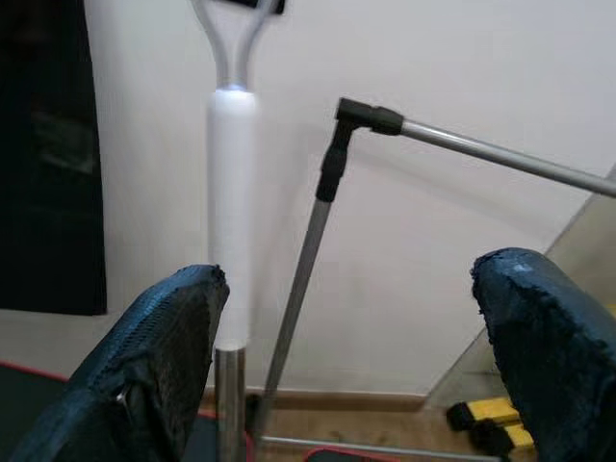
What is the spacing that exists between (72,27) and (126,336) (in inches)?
16.76

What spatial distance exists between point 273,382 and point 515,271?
1.964 feet

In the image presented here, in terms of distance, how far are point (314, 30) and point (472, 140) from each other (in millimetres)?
213

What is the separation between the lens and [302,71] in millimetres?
465

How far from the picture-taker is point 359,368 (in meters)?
0.901

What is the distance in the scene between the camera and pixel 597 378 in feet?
0.201

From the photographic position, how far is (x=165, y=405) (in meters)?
0.068

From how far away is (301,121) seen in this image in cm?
49.9

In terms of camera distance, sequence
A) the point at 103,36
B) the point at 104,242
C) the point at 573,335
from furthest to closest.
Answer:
the point at 104,242 → the point at 103,36 → the point at 573,335

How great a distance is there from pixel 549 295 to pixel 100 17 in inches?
18.92

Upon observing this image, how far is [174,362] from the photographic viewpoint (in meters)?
0.072

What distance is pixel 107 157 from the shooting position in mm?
499

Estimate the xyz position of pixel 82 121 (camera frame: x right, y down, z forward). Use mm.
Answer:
(-251, -116, 432)

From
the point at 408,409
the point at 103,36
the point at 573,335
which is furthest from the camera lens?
the point at 408,409

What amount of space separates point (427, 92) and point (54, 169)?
462 millimetres

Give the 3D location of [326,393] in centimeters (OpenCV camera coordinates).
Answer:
(4.5, 40.9, 96.1)

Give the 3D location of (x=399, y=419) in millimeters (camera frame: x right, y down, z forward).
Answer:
(227, 480, 973)

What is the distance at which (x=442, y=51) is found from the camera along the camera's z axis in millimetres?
466

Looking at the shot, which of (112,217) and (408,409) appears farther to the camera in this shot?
(408,409)

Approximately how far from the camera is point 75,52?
0.393 metres

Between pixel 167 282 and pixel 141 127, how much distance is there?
1.481 feet

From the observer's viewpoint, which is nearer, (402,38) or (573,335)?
(573,335)

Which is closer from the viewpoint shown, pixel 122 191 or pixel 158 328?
pixel 158 328
